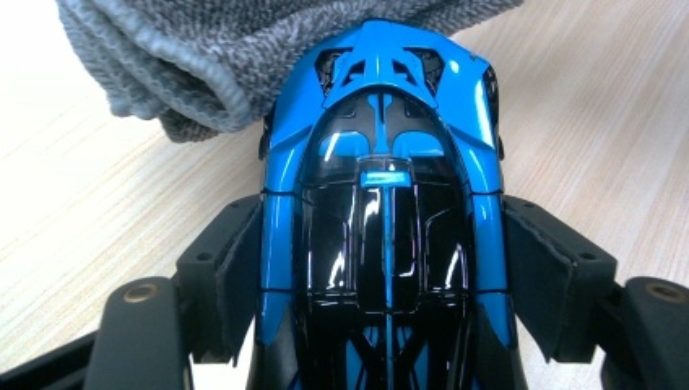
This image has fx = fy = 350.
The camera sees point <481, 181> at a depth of 0.08 metres.
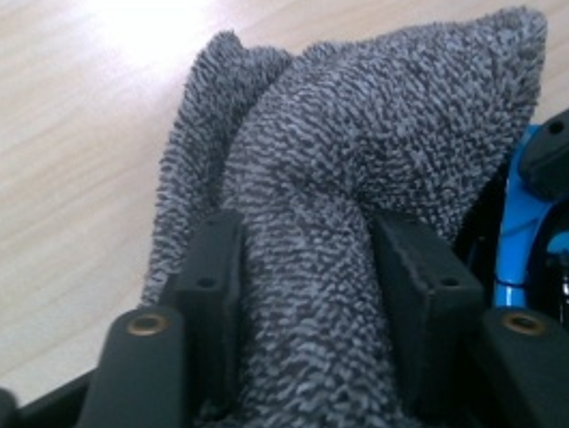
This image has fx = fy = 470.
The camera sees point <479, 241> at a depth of 0.11 metres.
